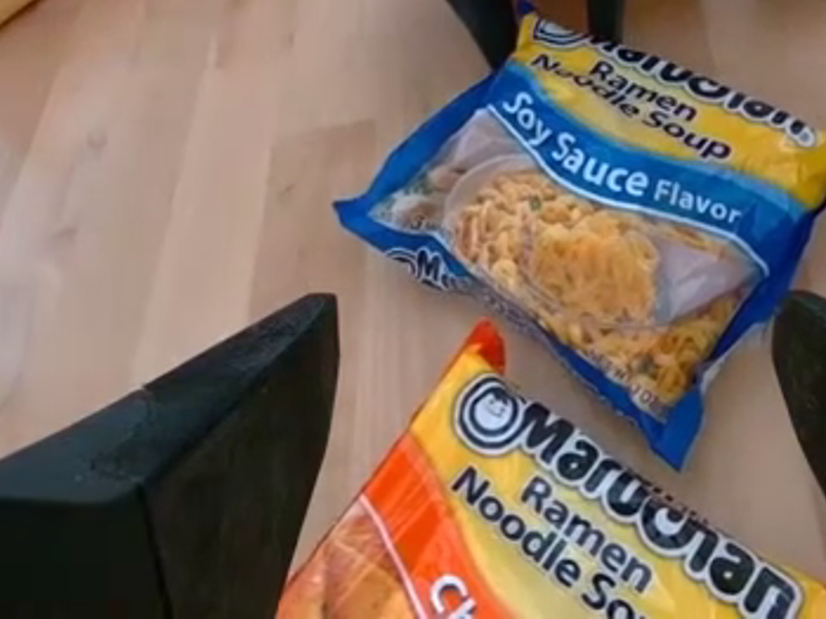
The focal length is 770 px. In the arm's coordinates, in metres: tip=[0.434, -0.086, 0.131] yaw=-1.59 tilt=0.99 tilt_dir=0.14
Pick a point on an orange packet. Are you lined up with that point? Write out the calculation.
Orange packet: at (605, 525)
Where the gripper would land if lowered straight down: (633, 508)
Error right in the picture: about -0.008 m
Error up in the picture: about -0.003 m
Picture right, in the arm's axes = (cos(yaw), sin(yaw)) = (cos(-1.59), sin(-1.59)) = (-0.019, -1.000)
Picture up, in the arm's axes = (-sin(yaw), cos(yaw)) = (1.000, -0.019)
Move = error right * picture right + error up * picture up = -0.008 * (-0.019, -1.000) + (-0.003) * (1.000, -0.019) = (-0.003, 0.008) m
Goal = tip + move = (0.434, -0.086) + (-0.003, 0.008) = (0.431, -0.078) m
Distance to move = sqrt((-0.003)^2 + 0.008^2) = 0.009 m
Lined up (within 0.02 m)? 0.009 < 0.02, so yes
